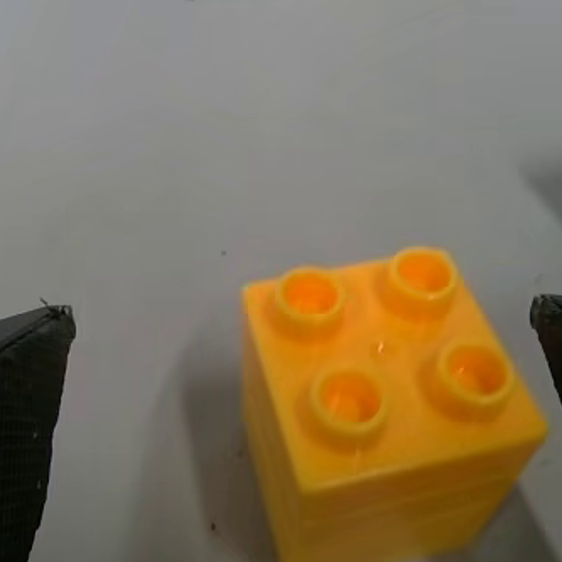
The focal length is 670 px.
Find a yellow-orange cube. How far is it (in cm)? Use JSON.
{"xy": [392, 421], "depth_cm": 8.9}
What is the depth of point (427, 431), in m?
0.088
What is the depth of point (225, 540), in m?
0.112
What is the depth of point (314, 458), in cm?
8.5
